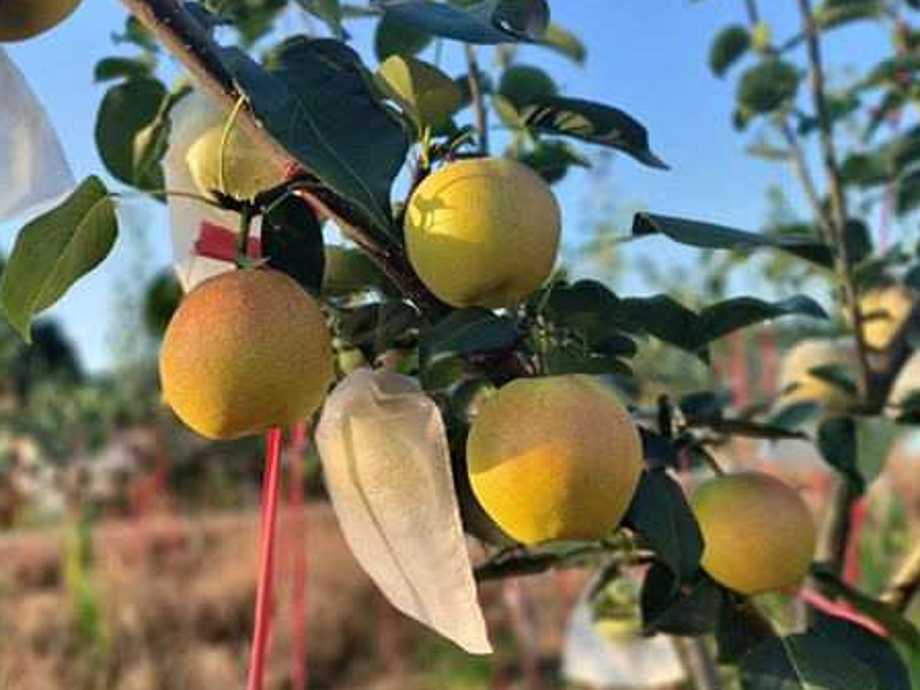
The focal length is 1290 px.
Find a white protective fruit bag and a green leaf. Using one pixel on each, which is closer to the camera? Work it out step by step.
White protective fruit bag: at (401, 500), depth ≈ 62.5 cm
Green leaf: at (725, 237), depth ≈ 55.5 cm
Depths: 55.5 < 62.5
Closer: green leaf
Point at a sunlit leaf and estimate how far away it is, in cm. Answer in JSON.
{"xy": [58, 253], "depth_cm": 57.3}
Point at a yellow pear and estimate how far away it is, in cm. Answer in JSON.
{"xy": [555, 458], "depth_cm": 55.6}
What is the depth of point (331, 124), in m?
0.533
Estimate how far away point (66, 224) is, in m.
0.570
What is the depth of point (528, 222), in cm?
55.5
